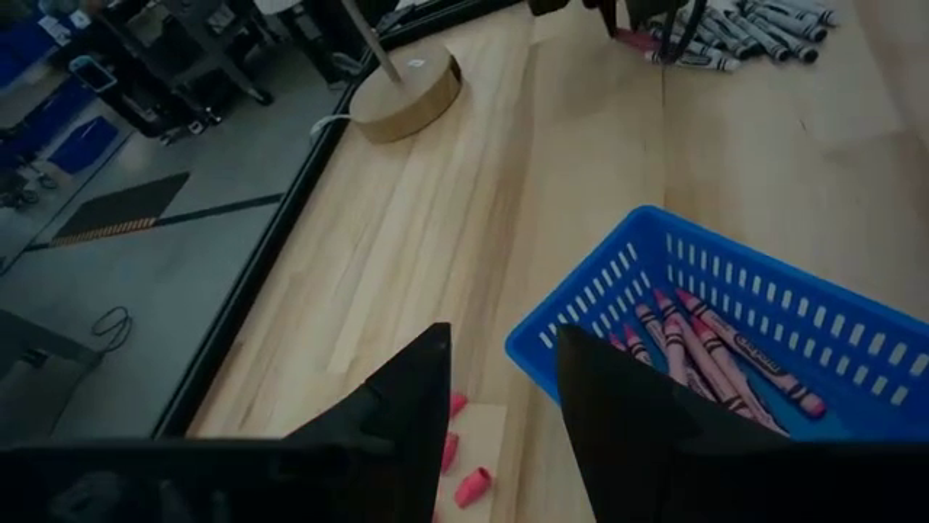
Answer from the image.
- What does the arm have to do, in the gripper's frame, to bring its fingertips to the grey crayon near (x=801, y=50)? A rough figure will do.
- Estimate: 235 mm right, 88 mm up and 281 mm forward.
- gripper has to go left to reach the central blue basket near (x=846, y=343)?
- No
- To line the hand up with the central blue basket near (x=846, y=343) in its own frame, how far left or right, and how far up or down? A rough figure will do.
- Aligning the claw with the central blue basket near (x=846, y=343) in the gripper's own frame takes 153 mm right and 44 mm down.
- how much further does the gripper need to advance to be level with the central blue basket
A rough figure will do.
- 80 mm from the fingertips.
